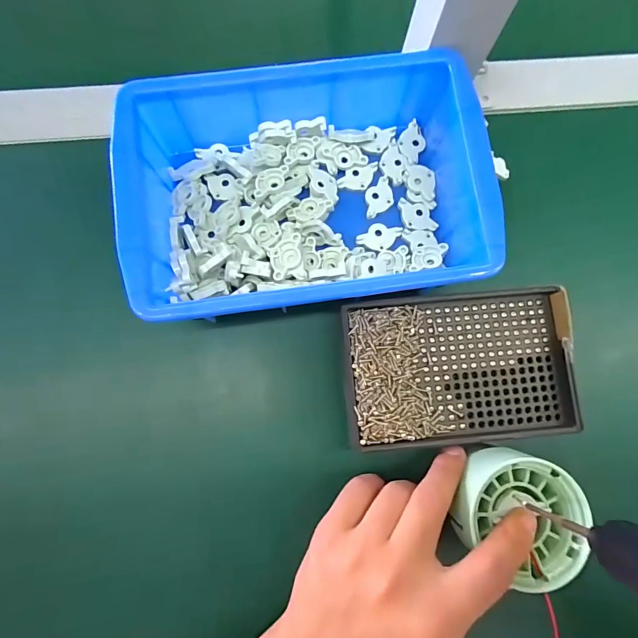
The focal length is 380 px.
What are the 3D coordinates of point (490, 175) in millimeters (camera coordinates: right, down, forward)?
(96, -80, 213)

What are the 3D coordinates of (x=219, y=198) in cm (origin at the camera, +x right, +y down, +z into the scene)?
(-6.6, -8.1, 25.6)

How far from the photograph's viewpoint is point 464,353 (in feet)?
0.798

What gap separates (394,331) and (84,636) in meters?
1.651

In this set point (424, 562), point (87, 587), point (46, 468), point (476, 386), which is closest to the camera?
point (424, 562)

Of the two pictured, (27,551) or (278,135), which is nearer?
(278,135)

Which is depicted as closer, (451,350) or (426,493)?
(426,493)

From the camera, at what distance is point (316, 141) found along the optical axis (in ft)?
0.854

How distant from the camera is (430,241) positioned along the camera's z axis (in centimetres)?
25.7

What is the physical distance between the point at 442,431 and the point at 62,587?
155.4cm

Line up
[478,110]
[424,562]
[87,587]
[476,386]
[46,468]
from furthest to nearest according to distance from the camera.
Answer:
[87,587] > [46,468] > [476,386] > [478,110] > [424,562]

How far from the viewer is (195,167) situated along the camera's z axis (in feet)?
0.832

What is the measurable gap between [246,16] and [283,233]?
1.078m

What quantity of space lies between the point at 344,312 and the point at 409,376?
0.056 metres

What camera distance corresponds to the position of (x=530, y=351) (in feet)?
0.804

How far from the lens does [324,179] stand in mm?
257

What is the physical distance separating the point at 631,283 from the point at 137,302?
51.0 cm

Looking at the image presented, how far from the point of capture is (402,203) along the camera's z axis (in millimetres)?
260

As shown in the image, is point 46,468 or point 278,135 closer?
point 278,135

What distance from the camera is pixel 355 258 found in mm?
237

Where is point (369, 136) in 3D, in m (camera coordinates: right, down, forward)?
(0.035, -0.124, 0.261)

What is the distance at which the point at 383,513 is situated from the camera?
0.647ft

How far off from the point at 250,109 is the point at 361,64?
71mm
